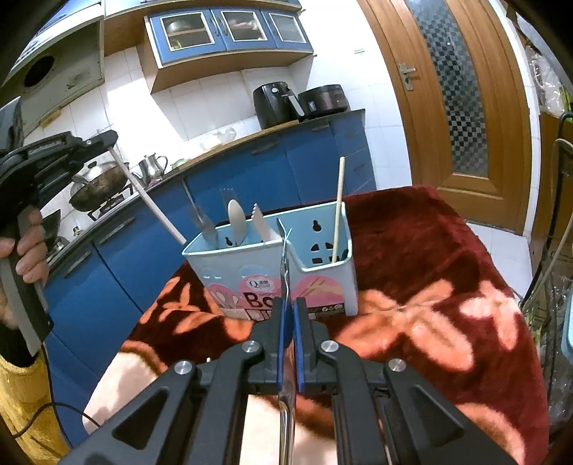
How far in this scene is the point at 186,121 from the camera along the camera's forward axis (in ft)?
3.35

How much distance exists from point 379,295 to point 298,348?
0.677 ft

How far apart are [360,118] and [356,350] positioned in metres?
1.50

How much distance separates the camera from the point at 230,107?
45.90 inches

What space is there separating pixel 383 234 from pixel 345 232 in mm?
138

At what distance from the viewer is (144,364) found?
0.792 feet

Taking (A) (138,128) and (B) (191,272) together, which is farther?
(A) (138,128)

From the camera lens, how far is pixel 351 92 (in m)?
1.18

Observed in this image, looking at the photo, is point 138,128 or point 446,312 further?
point 138,128

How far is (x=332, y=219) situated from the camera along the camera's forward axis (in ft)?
0.77

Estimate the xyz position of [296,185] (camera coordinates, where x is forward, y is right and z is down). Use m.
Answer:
(1.009, 0.044, -0.299)

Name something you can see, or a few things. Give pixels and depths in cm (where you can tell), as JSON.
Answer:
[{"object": "thin metal utensil", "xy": [285, 265]}, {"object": "wooden chopstick", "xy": [337, 211], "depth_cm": 21.9}, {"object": "dark red blanket", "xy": [430, 286], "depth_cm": 22.5}, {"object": "utensil holder", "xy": [251, 265], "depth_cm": 21.5}, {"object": "spoon", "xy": [236, 222], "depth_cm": 24.3}, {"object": "serrated knife", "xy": [263, 225], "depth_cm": 19.7}]

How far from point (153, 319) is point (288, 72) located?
1.86 meters

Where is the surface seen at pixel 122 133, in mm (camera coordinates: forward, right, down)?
(801, -876, -613)

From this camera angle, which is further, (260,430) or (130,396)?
(130,396)

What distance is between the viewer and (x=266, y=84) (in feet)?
3.24

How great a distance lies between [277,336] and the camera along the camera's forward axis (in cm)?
8.5

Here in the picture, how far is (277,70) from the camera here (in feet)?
4.20
